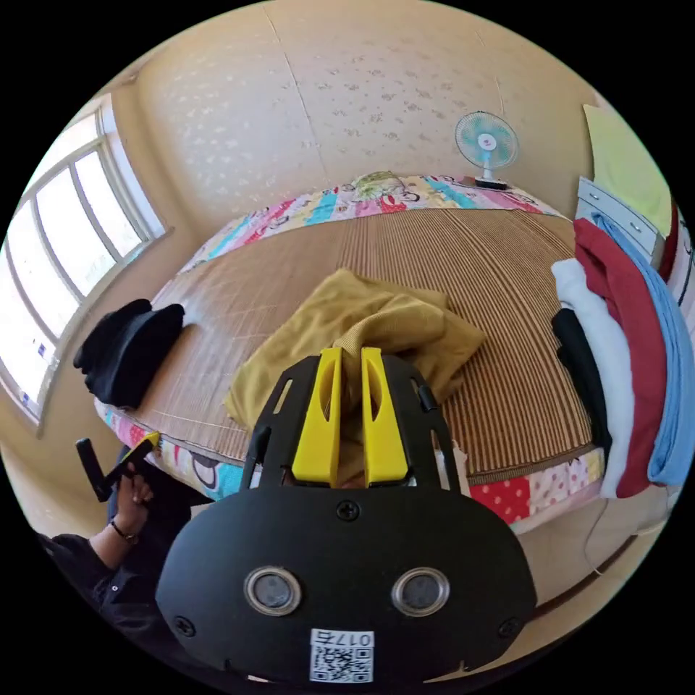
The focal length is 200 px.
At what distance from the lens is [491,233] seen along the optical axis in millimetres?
411

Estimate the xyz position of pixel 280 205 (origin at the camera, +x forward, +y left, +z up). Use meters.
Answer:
(1.003, 0.413, 0.908)

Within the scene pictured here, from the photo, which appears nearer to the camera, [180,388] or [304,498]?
[304,498]

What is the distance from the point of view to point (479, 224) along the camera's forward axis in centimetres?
45.3

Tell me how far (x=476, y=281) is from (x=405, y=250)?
17.4 centimetres

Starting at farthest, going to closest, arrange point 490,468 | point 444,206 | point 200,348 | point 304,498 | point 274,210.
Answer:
1. point 274,210
2. point 444,206
3. point 200,348
4. point 490,468
5. point 304,498

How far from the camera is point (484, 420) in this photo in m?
0.183

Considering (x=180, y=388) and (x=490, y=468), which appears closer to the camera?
(x=490, y=468)

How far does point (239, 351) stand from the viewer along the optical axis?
0.324 meters

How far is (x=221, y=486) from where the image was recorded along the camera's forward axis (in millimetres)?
197

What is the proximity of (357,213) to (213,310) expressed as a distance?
1.936ft

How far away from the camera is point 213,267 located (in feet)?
2.102

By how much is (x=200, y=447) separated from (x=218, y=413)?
0.194ft

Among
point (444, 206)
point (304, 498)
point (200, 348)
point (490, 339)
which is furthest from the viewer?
point (444, 206)

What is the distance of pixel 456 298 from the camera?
295 millimetres

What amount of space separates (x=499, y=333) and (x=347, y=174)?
1.337m

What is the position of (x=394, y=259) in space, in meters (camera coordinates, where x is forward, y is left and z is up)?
(0.393, -0.096, 0.201)

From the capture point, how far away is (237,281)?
19.34 inches

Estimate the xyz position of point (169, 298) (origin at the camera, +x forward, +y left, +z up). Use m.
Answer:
(0.607, 0.719, 0.227)

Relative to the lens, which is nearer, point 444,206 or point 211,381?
point 211,381

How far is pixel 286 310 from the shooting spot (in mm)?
361

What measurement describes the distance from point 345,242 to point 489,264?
352 mm

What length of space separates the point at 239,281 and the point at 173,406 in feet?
1.173
